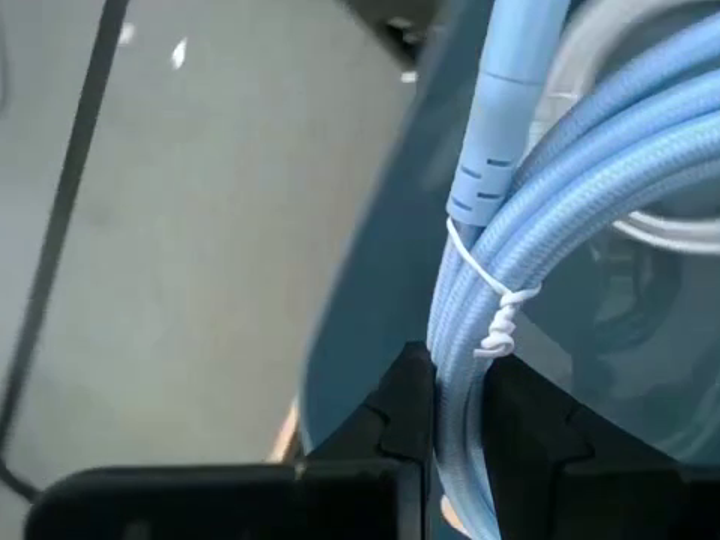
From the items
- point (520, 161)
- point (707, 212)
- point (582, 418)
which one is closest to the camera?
point (582, 418)

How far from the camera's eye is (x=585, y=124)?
0.081 m

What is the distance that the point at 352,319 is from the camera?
0.536 ft

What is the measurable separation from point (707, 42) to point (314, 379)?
5.46 inches

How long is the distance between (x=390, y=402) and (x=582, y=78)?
0.192 m

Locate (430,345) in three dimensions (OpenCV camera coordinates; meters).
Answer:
(0.015, 0.015, 0.099)

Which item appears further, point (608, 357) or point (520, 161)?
point (608, 357)

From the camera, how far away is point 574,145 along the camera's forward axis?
0.081m

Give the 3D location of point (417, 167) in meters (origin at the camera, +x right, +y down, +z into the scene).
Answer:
(0.017, -0.030, 0.143)

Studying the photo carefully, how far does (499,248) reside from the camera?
0.087 m

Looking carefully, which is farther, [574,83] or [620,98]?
[574,83]

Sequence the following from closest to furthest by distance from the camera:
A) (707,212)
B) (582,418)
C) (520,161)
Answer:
(582,418)
(520,161)
(707,212)

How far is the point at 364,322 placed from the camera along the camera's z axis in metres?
0.166

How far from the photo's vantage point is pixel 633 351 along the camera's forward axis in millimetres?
221

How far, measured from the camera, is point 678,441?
0.712 feet

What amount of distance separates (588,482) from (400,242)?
11.1 centimetres

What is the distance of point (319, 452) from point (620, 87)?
76 mm

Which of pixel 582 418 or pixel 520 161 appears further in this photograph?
pixel 520 161

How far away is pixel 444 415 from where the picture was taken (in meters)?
0.096

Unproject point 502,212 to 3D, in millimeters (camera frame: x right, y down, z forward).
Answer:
(26, -10, 87)

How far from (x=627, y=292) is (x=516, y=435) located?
0.585ft

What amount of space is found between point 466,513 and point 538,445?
48 millimetres

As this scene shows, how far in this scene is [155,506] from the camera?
3.7cm
